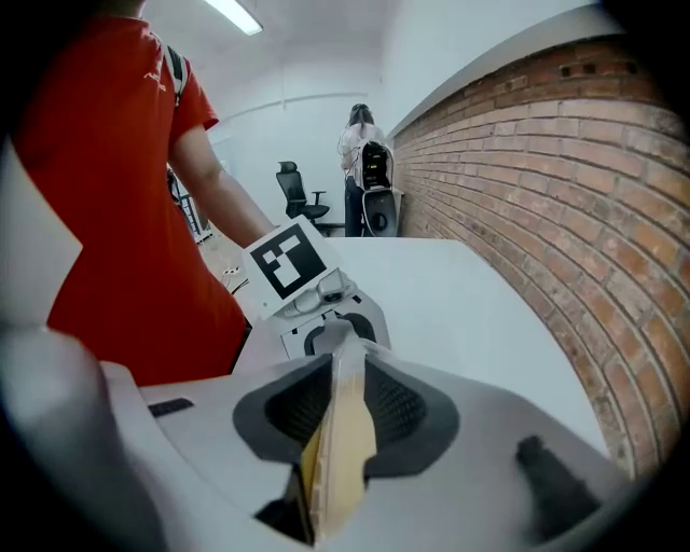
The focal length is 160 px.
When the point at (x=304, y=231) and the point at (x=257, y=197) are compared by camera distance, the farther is the point at (x=257, y=197).
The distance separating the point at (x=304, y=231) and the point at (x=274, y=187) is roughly 3053 millimeters.
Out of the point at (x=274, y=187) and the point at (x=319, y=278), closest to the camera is the point at (x=319, y=278).
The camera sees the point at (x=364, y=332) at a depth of 199 millimeters.
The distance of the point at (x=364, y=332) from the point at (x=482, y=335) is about 227 millimeters.
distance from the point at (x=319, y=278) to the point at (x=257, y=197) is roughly 3268 millimeters
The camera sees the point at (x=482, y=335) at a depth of 235 millimeters.
